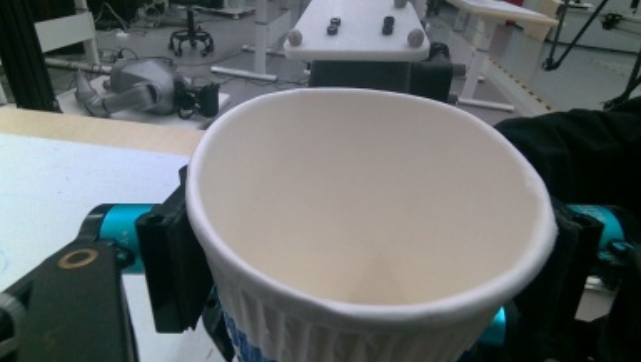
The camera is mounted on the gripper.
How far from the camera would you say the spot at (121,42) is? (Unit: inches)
Approx. 115.6 inches
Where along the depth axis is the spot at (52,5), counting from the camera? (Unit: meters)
Approx. 2.350 meters
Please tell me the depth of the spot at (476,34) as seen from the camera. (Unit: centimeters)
Approx. 283.6 centimeters
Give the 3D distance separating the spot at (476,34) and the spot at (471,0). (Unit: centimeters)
Approx. 28.2 centimeters
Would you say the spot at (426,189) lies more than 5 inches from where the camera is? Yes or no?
No
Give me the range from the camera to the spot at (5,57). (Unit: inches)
Approx. 42.1 inches
